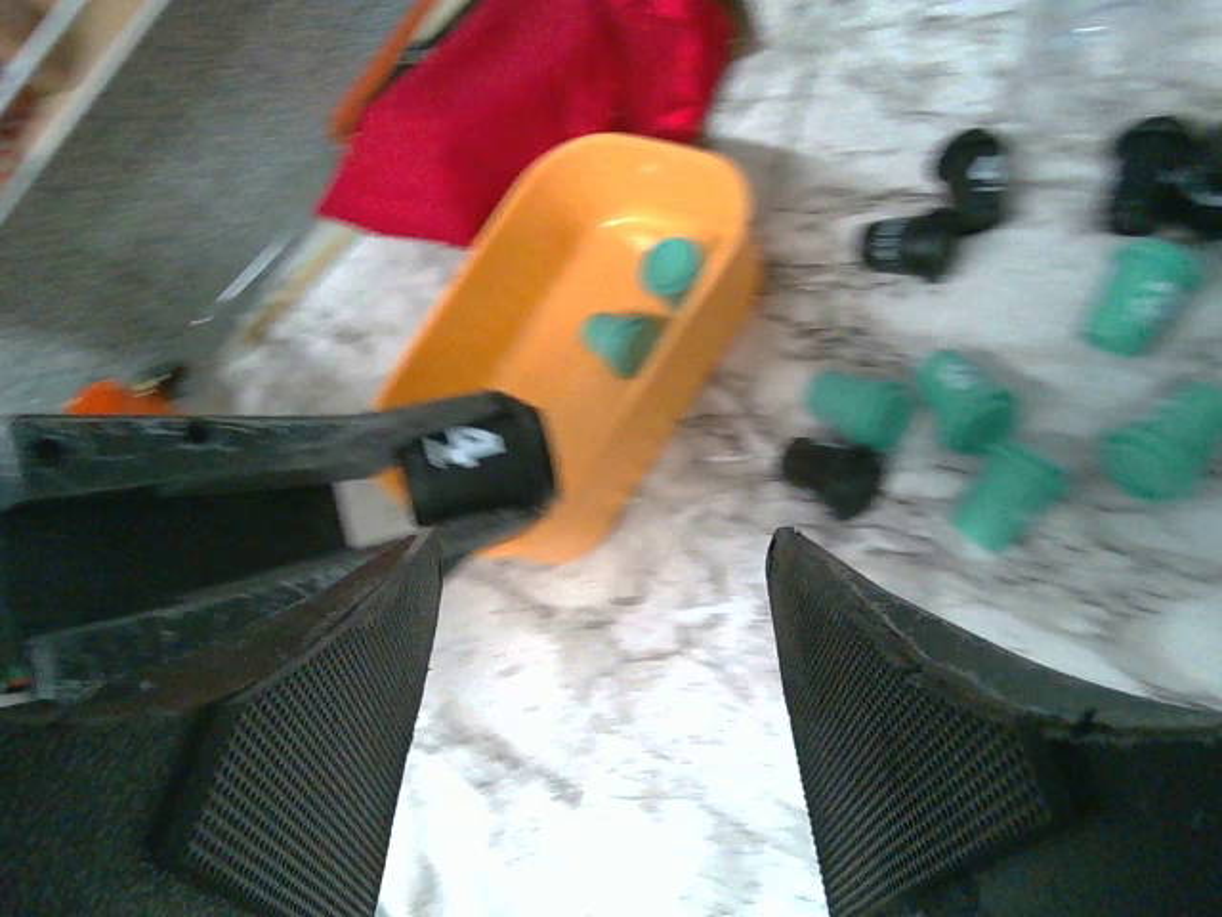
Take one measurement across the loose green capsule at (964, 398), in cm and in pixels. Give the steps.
Physical span ~ 2.7 cm
Edges: (937, 418), (992, 380)
Span in the image = sqrt((992 - 937)**2 + (418 - 380)**2) = 67 px
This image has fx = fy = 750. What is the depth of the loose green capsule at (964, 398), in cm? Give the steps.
Distance from the camera = focal length * physical span / span in the image = 750 * 2.7 / 67 = 30.2 cm
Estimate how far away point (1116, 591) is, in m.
0.293
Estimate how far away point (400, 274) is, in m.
0.589
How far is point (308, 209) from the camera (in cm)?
68.1
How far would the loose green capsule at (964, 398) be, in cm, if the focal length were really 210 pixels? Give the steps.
Distance from the camera = focal length * physical span / span in the image = 210 * 2.7 / 67 = 8.5 cm
